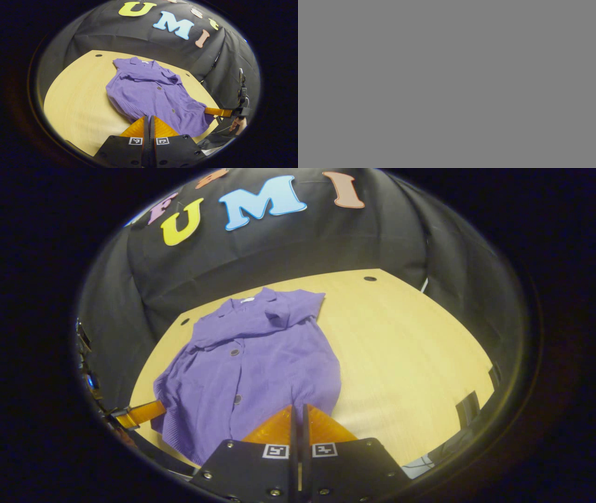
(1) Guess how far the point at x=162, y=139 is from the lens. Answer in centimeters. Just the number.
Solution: 6.4
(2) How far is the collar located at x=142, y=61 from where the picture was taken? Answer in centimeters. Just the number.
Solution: 57.6
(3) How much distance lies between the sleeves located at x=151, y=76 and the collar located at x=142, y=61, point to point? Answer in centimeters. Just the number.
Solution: 26.0
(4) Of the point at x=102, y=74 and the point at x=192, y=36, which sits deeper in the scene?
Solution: point at x=192, y=36
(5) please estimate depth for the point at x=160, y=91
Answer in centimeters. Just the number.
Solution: 34.6
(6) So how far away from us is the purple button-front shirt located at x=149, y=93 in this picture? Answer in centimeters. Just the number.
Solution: 31.3
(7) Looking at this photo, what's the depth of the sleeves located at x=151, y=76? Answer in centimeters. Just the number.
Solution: 39.0
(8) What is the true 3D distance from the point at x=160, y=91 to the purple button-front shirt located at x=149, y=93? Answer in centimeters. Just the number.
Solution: 6.3
